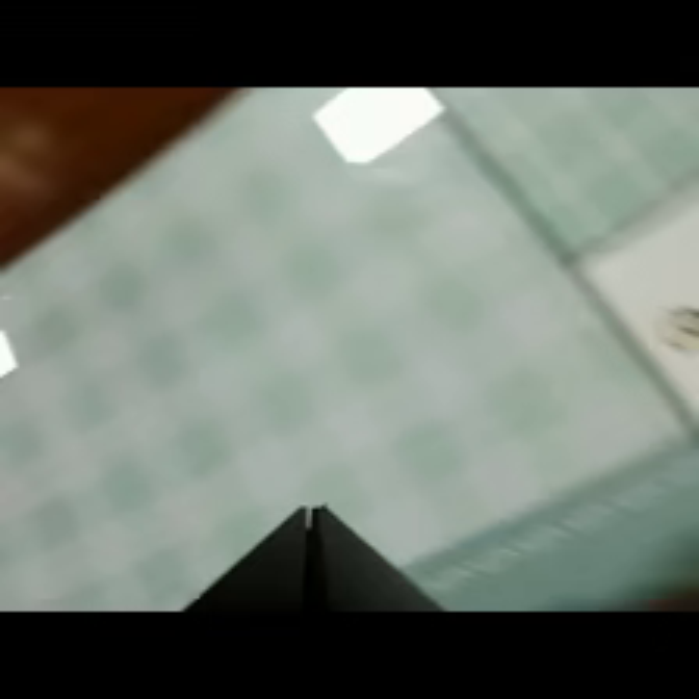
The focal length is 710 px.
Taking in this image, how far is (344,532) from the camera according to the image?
0.572 feet

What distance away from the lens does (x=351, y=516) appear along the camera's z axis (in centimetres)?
54.7

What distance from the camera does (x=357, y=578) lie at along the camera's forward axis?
0.476 feet
